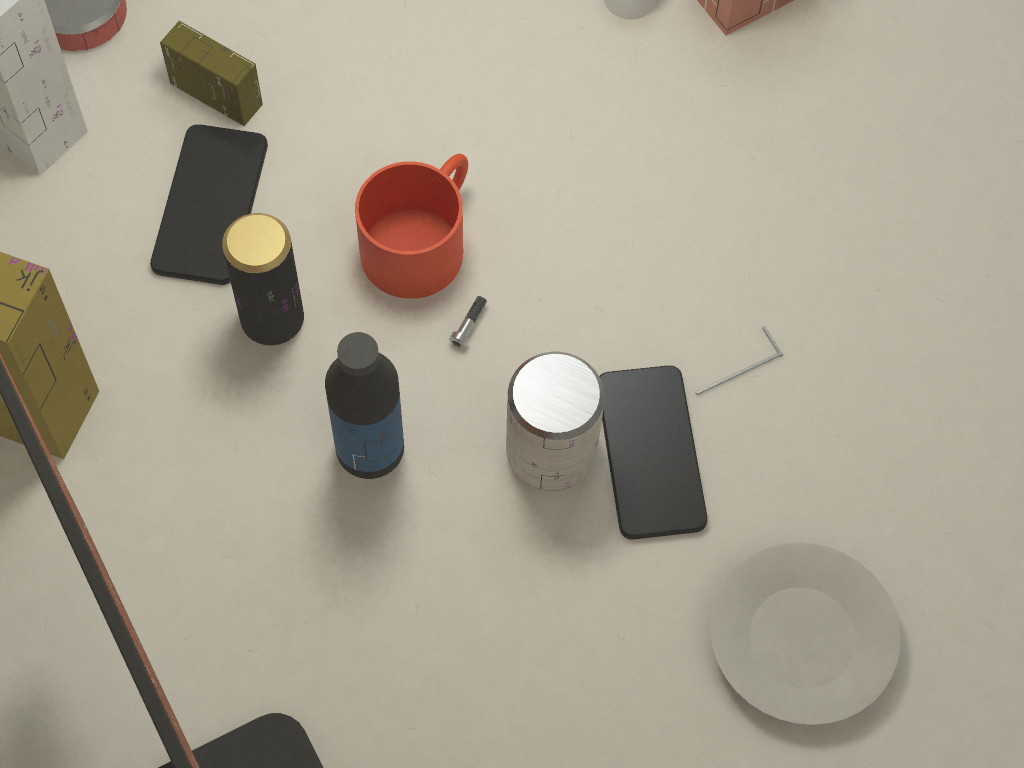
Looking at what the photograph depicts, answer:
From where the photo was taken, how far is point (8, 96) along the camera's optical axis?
1582 millimetres

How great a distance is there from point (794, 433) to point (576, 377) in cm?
21.3

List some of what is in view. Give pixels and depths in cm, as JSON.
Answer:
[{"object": "bolt", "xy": [468, 323], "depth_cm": 162.0}, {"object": "can", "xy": [264, 278], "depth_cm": 151.4}]

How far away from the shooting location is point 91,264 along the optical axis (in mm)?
1652

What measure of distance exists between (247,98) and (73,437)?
0.334 meters

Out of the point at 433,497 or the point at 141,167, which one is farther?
the point at 141,167

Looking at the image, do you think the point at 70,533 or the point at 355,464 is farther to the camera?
the point at 355,464

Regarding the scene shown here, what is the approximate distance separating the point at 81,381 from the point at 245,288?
0.153 metres

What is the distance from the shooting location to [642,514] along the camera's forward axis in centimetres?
155.4

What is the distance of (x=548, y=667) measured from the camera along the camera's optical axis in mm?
1507

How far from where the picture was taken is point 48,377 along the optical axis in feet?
4.865

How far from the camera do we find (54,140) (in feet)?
5.486

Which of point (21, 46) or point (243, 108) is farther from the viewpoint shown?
point (243, 108)

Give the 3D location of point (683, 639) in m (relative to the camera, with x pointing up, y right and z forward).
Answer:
(-0.198, 0.133, 1.518)

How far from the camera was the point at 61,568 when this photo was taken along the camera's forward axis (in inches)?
60.46

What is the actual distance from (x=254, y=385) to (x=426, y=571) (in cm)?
21.6

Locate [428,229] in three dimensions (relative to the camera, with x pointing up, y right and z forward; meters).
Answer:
(0.132, -0.071, 1.667)

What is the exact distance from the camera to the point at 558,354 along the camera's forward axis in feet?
4.921
